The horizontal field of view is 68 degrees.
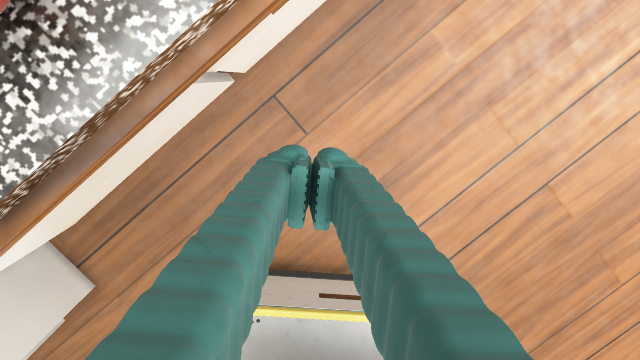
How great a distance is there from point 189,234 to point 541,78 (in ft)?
3.310

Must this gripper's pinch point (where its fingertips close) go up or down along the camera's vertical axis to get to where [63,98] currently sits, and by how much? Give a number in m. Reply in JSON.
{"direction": "up", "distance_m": 0.053}

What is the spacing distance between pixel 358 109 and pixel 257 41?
433 mm

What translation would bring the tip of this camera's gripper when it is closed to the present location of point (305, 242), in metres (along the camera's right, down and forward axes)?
(-0.033, 0.167, 0.981)

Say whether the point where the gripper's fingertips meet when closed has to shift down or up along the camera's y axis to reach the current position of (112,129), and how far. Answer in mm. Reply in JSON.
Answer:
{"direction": "up", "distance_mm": 39}

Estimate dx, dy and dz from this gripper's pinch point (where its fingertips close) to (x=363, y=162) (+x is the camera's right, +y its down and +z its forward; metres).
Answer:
(0.121, -0.049, 0.939)

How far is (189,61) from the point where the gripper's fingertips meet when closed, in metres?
0.122

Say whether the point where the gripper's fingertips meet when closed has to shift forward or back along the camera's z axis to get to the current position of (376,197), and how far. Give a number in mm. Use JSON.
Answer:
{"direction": "back", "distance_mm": 83}

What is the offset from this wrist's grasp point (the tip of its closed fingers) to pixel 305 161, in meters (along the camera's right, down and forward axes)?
(-0.002, -0.014, -0.024)

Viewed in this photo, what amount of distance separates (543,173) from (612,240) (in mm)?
288

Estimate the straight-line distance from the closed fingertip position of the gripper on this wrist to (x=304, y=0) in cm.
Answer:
62.5

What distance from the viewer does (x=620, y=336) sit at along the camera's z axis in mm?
1375

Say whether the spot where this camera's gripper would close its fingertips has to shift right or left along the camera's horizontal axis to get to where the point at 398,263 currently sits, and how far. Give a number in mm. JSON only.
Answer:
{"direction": "right", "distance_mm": 30}

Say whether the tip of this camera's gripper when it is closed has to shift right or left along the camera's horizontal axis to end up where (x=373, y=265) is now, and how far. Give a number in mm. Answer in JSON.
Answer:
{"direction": "right", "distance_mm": 25}

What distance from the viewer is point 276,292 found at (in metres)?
1.109

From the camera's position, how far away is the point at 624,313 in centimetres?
135.9

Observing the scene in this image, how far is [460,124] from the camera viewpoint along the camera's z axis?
4.028 ft

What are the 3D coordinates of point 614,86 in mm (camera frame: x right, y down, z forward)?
(762, -242, 1218)

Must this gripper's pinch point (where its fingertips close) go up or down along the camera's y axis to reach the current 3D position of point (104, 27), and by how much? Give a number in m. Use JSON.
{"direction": "up", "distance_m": 0.095}

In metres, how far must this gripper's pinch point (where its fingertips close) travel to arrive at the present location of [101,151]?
0.156
